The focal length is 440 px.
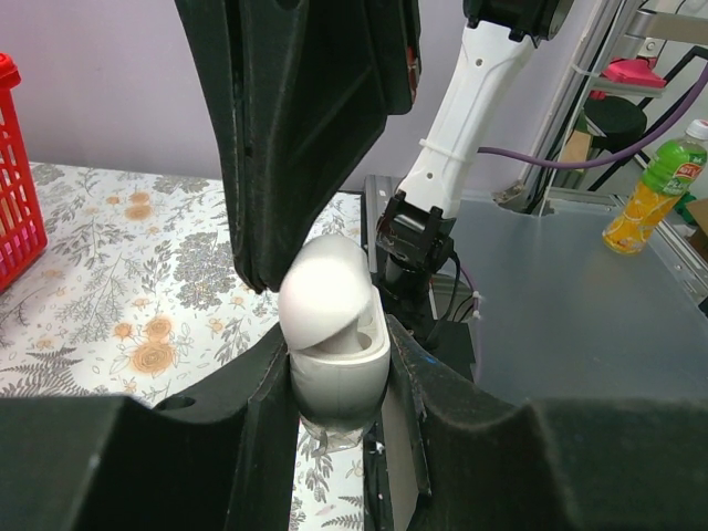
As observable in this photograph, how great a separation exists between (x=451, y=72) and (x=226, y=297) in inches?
19.11

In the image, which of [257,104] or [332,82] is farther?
[332,82]

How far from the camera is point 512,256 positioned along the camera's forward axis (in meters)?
0.69

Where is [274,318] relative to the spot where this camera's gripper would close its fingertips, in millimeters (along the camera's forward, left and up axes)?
(393, 86, -42)

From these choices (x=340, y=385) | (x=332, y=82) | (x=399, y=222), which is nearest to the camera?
(x=340, y=385)

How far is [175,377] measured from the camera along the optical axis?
0.47 metres

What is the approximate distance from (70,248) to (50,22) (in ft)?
1.11

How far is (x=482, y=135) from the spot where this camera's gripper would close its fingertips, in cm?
38.0

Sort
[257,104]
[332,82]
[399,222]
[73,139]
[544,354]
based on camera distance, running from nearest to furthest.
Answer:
[257,104] < [332,82] < [399,222] < [544,354] < [73,139]

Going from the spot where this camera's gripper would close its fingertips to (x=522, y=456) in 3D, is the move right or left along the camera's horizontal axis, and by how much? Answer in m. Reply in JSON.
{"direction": "right", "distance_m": 0.016}

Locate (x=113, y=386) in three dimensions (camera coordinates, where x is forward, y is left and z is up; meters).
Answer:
(0.448, 0.241, -0.122)

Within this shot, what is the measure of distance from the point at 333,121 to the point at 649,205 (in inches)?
27.68

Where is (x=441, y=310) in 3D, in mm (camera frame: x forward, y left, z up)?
(583, -130, -55)

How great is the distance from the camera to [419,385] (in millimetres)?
85

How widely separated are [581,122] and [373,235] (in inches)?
26.40

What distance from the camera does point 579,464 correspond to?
0.03 metres

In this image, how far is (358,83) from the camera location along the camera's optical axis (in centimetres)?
14.2

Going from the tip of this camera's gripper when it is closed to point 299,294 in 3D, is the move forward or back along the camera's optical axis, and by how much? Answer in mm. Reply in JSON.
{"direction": "back", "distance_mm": 45}

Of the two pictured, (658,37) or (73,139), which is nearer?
(658,37)

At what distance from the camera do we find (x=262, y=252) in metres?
0.13

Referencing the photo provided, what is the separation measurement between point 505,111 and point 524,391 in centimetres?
45.8

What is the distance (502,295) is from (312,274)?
0.56m

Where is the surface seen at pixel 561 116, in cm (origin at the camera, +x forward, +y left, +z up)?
(69.3, -34.8, 24.6)

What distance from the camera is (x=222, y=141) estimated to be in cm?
12.2

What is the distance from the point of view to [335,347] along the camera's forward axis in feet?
0.32

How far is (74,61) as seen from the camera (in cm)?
66.5

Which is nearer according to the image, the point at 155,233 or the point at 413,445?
the point at 413,445
